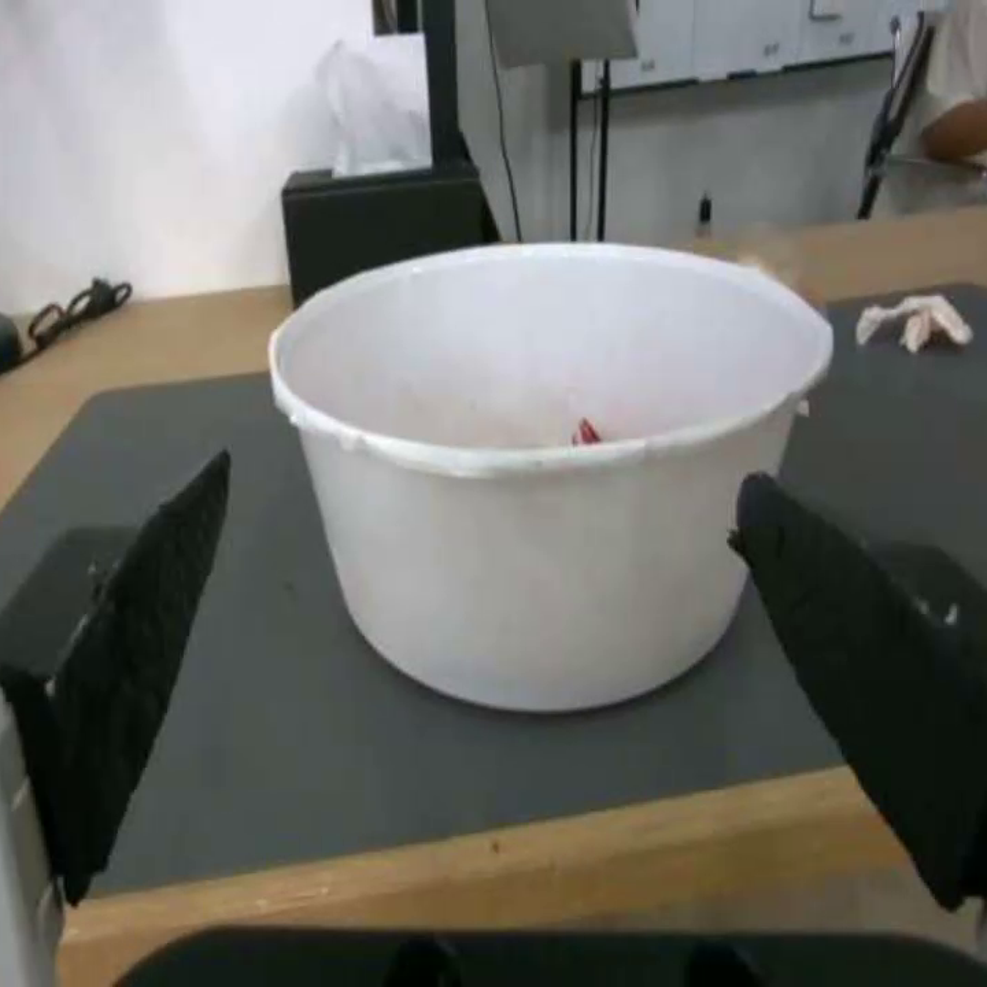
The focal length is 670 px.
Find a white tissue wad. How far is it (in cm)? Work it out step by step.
Pixel: (373, 77)
Endpoints: (330, 109), (428, 99)
Apparent size = sqrt((428 - 330)^2 + (109 - 99)^2) = 99 px
Actual size: about 10.0 cm
Distance from the camera = focal length * actual size / apparent size = 670 * 10.0 / 99 = 67.7 cm
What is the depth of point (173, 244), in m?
0.773
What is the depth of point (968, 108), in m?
1.641
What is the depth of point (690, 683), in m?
0.260
